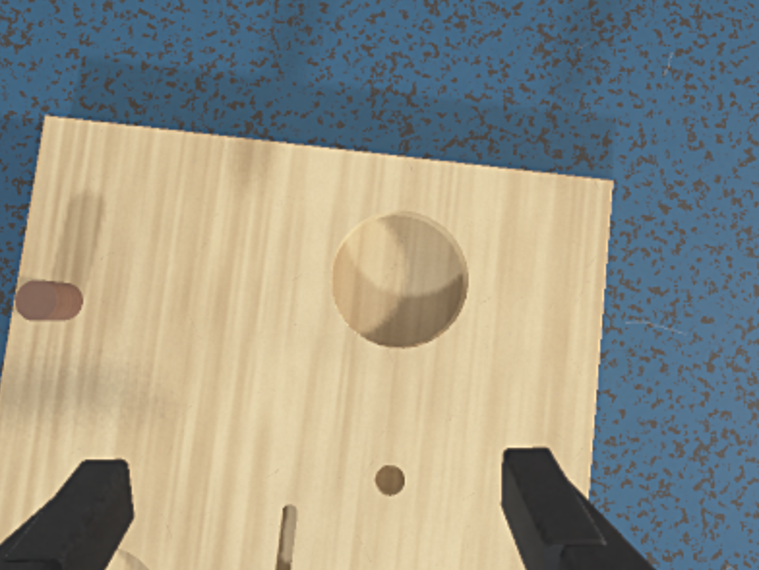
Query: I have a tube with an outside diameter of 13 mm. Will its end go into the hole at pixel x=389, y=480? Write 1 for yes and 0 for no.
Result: 0
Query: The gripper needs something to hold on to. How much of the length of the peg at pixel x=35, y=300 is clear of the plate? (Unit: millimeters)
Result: 17
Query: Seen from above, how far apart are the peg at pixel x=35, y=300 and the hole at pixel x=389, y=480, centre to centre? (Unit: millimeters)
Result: 114
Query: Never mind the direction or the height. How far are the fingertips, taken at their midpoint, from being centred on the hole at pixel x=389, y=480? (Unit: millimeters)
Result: 23
